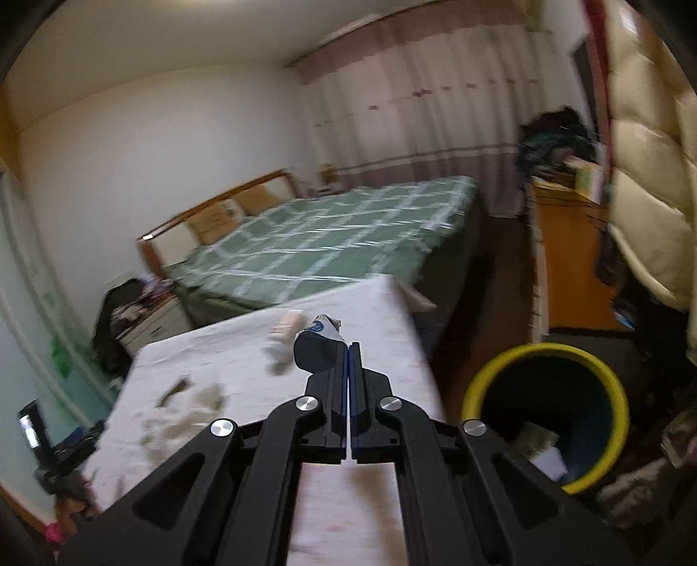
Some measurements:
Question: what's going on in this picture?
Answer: a dark two-fingered gripper is held over a white-covered table in a bedroom, with a bed, long curtains and a round bin in the background.

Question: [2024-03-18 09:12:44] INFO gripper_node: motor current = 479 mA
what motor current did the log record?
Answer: the log recorded a motor current of 479 mA.

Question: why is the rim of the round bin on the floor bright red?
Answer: it's not red, it's yellow

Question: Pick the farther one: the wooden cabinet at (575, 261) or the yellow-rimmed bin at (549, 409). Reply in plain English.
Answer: The wooden cabinet, I'd say.

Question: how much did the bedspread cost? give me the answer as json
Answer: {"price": null, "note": "can't tell the price from a photo"}

